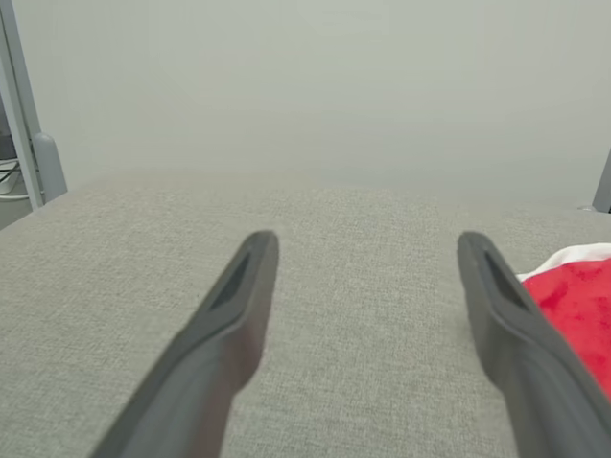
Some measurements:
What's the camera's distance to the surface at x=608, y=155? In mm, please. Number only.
638
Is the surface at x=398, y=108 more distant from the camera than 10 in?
Yes.
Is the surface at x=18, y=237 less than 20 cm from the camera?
No.
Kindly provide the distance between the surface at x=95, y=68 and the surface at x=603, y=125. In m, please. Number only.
0.811
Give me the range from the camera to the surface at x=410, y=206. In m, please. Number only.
0.414
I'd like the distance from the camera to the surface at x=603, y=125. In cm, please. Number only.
62.0
